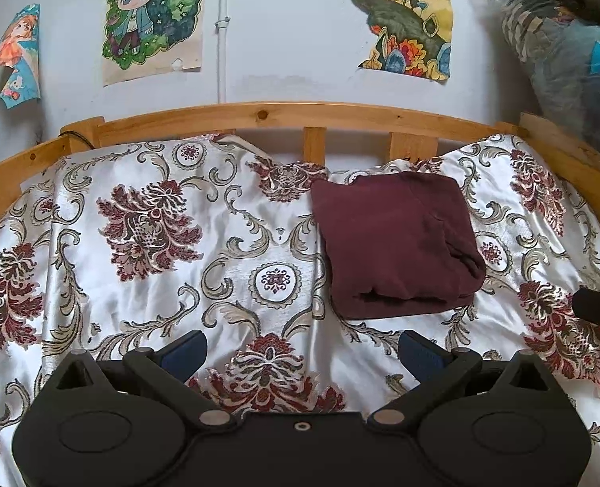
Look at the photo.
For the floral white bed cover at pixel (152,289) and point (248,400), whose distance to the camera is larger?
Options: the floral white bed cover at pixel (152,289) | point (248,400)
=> the floral white bed cover at pixel (152,289)
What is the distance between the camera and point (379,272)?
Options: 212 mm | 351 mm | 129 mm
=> 351 mm
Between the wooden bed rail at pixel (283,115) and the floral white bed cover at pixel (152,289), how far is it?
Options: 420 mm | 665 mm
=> 420 mm
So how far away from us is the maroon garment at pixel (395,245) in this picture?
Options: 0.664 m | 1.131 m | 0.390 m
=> 0.390 m
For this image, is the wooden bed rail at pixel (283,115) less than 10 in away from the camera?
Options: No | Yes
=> No
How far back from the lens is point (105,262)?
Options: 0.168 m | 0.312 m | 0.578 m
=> 0.312 m
